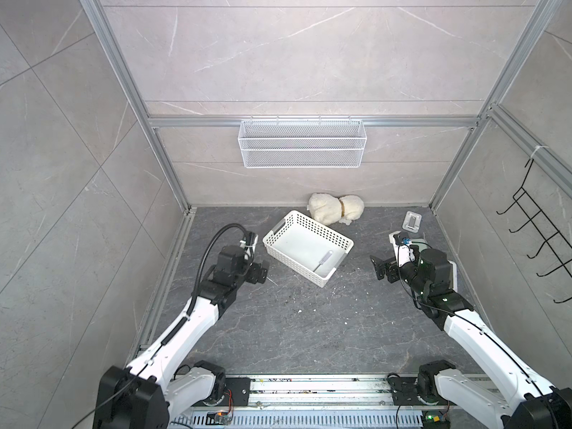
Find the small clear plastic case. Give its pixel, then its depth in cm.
(412, 219), 116.2 cm
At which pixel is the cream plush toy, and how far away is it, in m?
(327, 209), 1.088 m
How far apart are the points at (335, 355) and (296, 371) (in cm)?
12.9
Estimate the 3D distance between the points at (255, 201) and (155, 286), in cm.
55.9
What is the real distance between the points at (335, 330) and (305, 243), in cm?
36.6
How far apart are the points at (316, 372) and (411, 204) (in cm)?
89.1
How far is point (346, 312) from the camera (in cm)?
90.9
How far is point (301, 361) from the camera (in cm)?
80.8
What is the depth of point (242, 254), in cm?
63.6
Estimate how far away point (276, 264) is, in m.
1.028
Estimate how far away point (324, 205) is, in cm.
110.5
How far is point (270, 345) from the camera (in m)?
0.837
